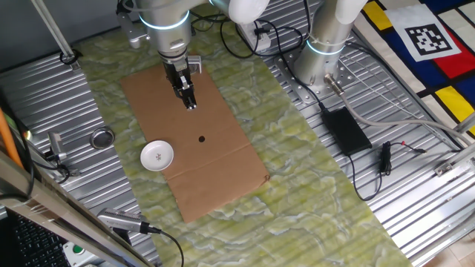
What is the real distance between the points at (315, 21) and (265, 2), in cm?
41.8
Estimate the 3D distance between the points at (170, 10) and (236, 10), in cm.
13.0
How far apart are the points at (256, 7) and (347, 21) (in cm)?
43.9
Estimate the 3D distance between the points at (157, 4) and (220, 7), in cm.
11.8
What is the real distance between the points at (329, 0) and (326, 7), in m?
0.035
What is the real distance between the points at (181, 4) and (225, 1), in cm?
8.9
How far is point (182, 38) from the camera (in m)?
0.738
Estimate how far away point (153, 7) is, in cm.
64.1
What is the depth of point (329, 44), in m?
1.057
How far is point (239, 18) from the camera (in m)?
0.647
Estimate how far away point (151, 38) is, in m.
0.739
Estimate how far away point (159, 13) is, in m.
0.656
